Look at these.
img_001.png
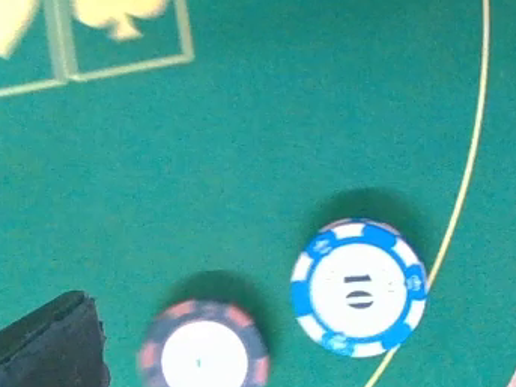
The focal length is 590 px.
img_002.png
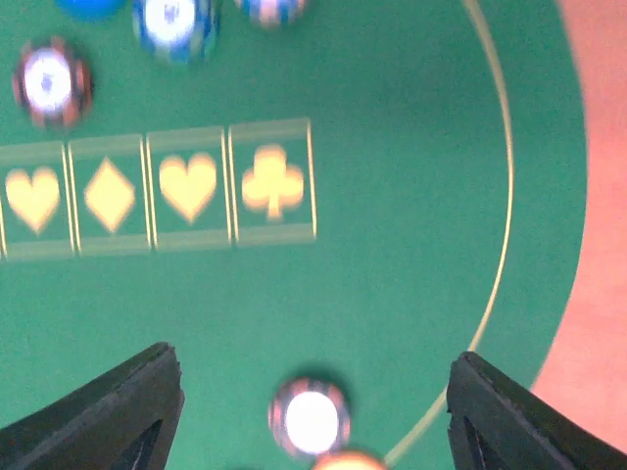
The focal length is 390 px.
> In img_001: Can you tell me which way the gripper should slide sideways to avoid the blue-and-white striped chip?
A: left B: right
A
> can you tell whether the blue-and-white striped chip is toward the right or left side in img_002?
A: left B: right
A
